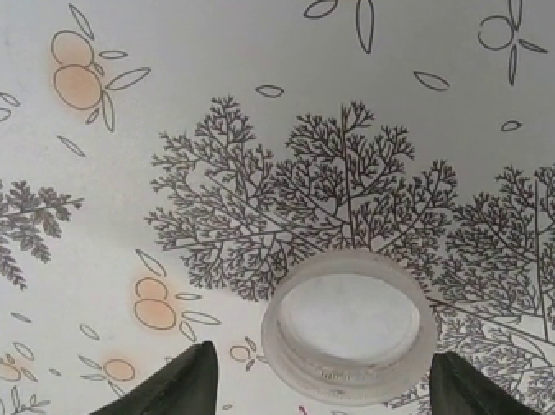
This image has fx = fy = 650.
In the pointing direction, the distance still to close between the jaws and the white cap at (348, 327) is 15 millimeters.
